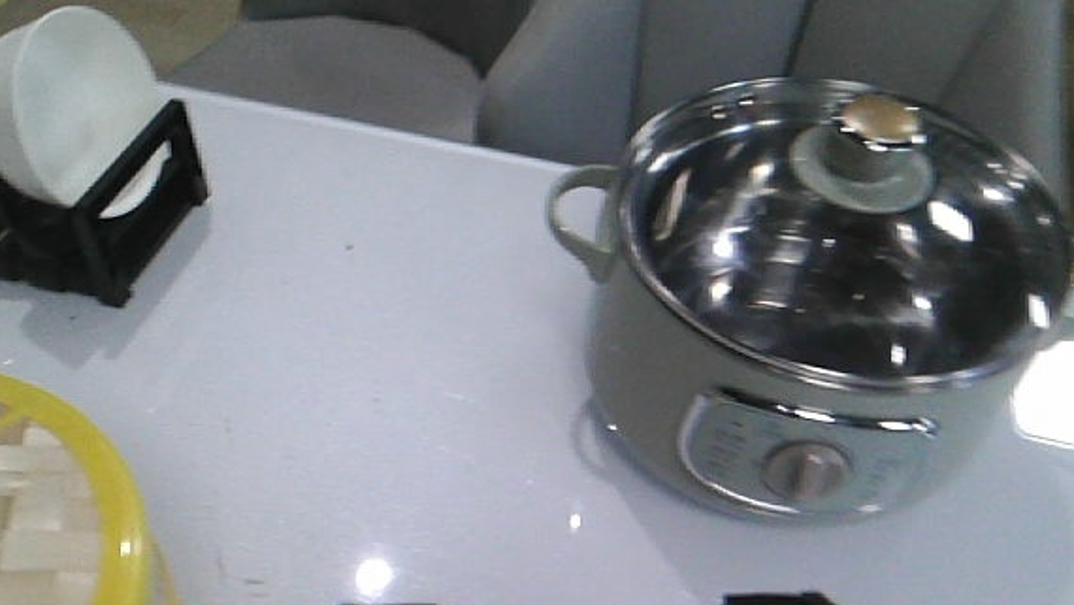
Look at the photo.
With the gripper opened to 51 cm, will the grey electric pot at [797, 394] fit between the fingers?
yes
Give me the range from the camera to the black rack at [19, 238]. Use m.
0.600 m
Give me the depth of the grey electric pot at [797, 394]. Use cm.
43.0 cm
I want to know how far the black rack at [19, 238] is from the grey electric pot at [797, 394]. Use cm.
49.8 cm
